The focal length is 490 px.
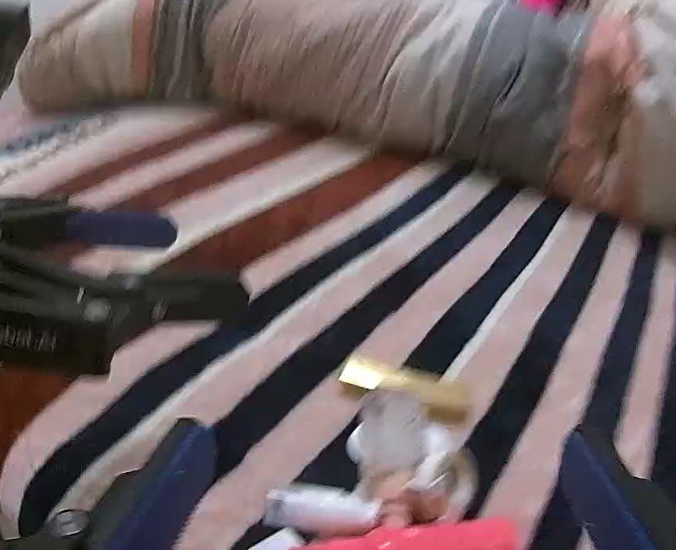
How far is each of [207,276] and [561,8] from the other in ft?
9.050

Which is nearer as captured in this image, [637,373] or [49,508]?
[49,508]

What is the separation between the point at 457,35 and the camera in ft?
1.880

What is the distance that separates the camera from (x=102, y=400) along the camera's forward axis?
318 millimetres

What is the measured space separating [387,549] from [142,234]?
0.205 metres

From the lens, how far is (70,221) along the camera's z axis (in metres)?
0.212

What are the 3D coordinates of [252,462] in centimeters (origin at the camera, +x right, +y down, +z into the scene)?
(-5.6, 11.8, 28.9)

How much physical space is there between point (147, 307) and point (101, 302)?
0.061 ft

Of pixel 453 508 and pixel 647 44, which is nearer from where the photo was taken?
pixel 453 508

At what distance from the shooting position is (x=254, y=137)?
0.719 m

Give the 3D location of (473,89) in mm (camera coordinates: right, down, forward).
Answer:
(168, -239, 571)

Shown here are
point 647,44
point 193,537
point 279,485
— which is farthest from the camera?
point 647,44

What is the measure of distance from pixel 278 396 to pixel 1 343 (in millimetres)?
235

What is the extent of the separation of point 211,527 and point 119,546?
0.680 feet

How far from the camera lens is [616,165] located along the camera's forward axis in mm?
525

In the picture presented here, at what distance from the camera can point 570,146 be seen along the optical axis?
1.789ft

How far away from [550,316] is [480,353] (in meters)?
0.094

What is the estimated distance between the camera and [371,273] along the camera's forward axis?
459 millimetres

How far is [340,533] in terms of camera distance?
243mm

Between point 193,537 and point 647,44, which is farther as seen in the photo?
point 647,44

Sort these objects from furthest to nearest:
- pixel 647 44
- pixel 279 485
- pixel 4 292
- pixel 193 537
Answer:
pixel 647 44 → pixel 279 485 → pixel 193 537 → pixel 4 292

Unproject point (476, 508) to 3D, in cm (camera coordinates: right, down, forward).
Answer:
(8.3, 14.2, 26.2)

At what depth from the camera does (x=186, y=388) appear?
1.098 ft
